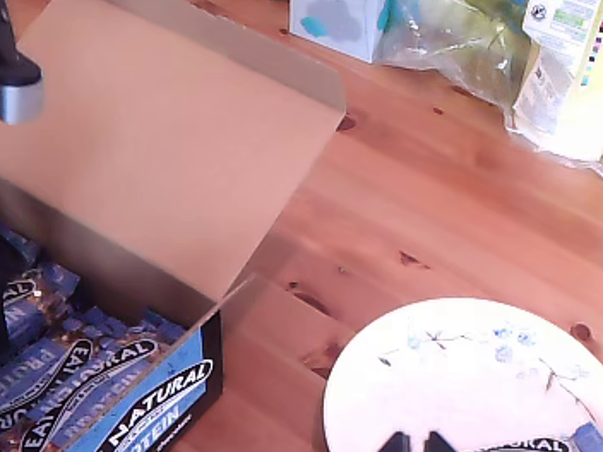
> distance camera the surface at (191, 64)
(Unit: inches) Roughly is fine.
approximately 20in
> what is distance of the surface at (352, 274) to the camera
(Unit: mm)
approximately 596mm
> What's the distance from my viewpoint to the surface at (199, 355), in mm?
approximately 452mm
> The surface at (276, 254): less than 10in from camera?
no
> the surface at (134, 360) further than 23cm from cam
yes
